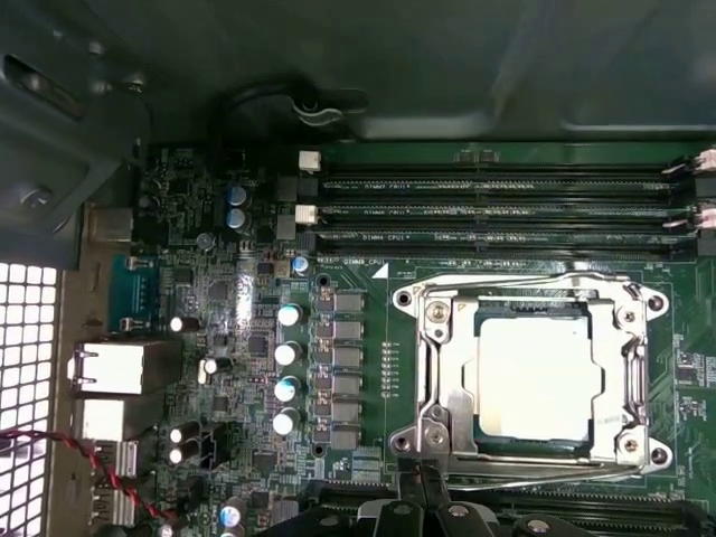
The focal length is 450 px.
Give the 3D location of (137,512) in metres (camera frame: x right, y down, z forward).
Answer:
(-0.083, 0.090, 0.164)

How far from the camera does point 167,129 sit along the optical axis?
17.4 centimetres

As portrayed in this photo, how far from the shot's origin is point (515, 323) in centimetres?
16.3

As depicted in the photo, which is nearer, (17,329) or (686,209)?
(17,329)

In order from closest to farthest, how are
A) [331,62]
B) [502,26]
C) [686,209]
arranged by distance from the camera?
[502,26] → [331,62] → [686,209]

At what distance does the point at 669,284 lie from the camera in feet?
0.545

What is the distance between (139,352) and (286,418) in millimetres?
58

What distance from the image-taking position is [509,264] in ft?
0.560

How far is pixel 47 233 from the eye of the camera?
0.134 meters

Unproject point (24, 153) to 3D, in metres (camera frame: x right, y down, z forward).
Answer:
(-0.083, -0.030, 0.110)

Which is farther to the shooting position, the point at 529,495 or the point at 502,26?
the point at 529,495

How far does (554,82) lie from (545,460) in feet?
0.429

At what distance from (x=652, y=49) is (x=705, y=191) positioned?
61 mm

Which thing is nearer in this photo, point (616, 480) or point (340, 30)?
point (340, 30)

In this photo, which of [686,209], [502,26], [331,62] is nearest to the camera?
[502,26]

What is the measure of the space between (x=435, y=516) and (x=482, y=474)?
0.069m

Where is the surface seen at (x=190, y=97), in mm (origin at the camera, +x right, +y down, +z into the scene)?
(-56, -59, 149)

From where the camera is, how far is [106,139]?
13.1 centimetres

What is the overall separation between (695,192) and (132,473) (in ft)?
0.734

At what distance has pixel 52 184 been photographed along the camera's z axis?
12.0cm

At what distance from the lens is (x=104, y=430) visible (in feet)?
0.506

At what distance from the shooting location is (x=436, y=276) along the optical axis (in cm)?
17.3

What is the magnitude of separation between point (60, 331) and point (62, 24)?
0.097 meters
